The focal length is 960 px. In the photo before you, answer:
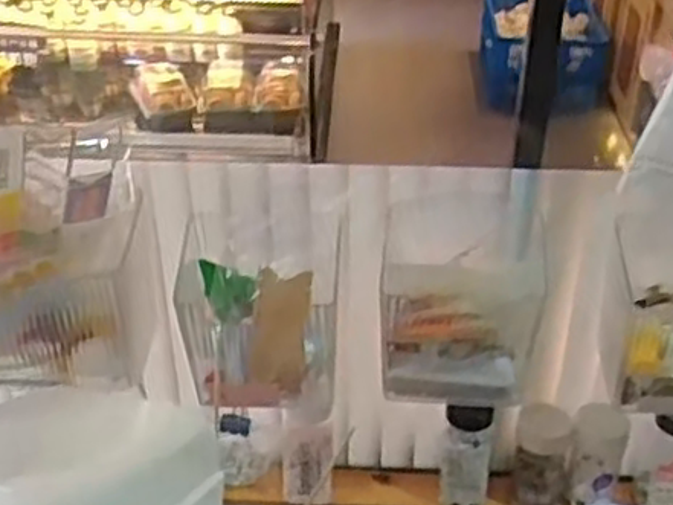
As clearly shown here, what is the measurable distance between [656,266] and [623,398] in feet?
0.340

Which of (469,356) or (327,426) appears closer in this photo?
(469,356)

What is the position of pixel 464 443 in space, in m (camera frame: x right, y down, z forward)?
(0.104, 0.155, 0.775)

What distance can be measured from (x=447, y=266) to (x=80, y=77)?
1892mm

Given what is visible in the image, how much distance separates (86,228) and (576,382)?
400 mm

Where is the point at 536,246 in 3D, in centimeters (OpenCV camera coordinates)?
(14.7, -0.4, 70.5)

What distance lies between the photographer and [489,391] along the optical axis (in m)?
0.680

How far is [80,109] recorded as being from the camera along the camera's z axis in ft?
7.890

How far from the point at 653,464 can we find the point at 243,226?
389 millimetres

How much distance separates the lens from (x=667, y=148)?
26.04 inches

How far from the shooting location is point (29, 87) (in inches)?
86.91

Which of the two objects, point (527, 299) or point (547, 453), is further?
point (547, 453)

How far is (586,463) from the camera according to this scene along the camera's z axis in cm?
80.2

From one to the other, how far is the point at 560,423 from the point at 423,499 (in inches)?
5.57

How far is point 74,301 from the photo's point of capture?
0.665 m

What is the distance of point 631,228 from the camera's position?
2.253 feet

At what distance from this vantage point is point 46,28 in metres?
2.365

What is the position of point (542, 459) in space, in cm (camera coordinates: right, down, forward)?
(16.8, 17.0, 77.8)

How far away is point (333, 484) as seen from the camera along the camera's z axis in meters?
0.813

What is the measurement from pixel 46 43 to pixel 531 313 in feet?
6.426

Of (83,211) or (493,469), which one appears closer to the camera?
(83,211)
